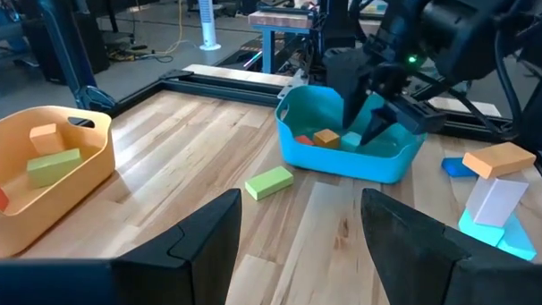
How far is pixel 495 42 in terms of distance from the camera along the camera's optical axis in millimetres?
242

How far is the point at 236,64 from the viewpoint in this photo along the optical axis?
1796mm

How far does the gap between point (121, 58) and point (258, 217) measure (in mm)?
3746

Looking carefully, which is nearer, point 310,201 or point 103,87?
point 310,201

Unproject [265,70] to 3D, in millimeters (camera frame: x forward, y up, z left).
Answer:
(1679, 476, 33)

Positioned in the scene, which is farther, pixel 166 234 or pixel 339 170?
pixel 339 170

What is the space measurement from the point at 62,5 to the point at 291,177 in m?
1.751

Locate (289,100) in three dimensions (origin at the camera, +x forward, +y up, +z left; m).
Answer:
(0.474, 0.085, -0.030)

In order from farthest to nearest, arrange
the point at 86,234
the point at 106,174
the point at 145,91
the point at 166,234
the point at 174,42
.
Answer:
the point at 174,42 → the point at 145,91 → the point at 106,174 → the point at 86,234 → the point at 166,234

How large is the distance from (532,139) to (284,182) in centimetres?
42.2

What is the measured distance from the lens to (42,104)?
8.397ft

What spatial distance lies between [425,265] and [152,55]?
12.809 feet

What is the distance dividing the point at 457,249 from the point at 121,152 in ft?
1.633

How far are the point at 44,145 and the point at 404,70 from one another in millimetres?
474

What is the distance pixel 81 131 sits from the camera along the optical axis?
42.7 centimetres

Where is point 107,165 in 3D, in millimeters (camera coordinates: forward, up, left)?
(407, -17, 227)

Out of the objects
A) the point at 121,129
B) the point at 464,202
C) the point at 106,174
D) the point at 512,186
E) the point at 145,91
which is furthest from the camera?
the point at 145,91

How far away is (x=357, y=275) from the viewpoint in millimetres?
289

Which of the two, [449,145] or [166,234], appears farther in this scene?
[449,145]

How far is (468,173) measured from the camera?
16.43 inches

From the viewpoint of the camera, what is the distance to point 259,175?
0.399 meters

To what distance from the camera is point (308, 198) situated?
0.384m

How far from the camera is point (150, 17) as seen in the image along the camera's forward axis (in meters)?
4.673
